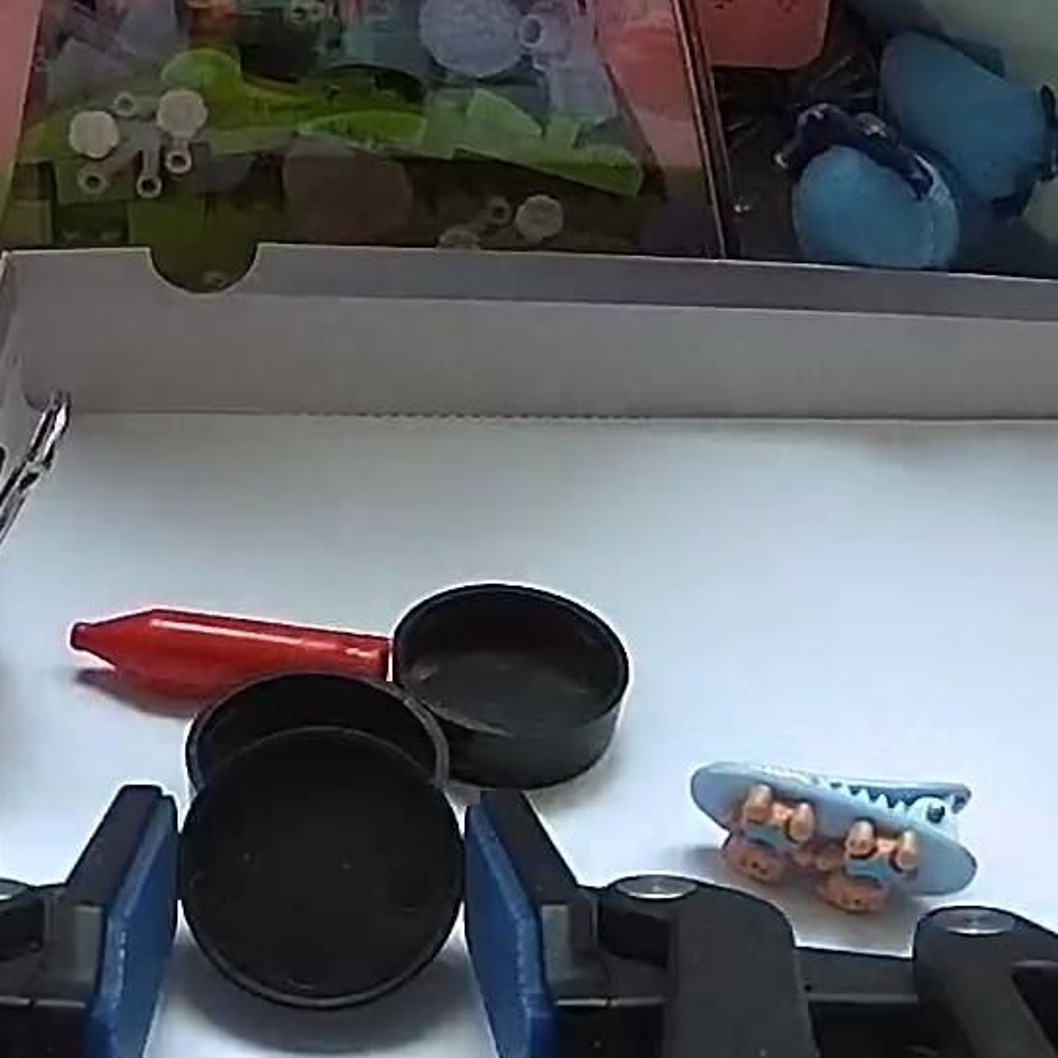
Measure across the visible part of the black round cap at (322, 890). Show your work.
Actual span ≈ 3.2 cm
Opposite edges: (322, 729), (322, 1008)
Span in pixels = 1008 - 729 = 279 px
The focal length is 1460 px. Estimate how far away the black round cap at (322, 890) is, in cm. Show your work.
Depth = focal length · actual span / span in pixels = 1460 · 3.2 / 279 = 16.7 cm
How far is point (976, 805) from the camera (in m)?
0.197
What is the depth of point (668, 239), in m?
0.302
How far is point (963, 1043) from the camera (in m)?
0.080
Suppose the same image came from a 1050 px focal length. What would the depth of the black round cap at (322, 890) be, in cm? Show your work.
Depth = focal length · actual span / span in pixels = 1050 · 3.2 / 279 = 12.0 cm
